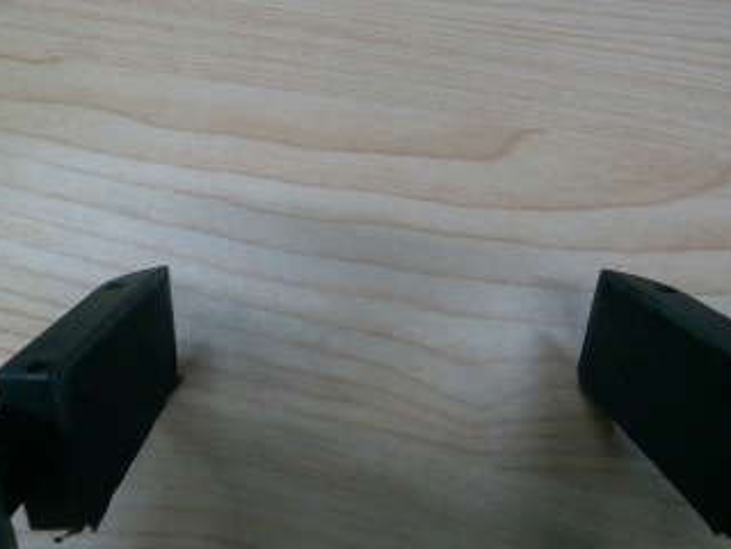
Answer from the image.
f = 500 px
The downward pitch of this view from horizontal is 63°.
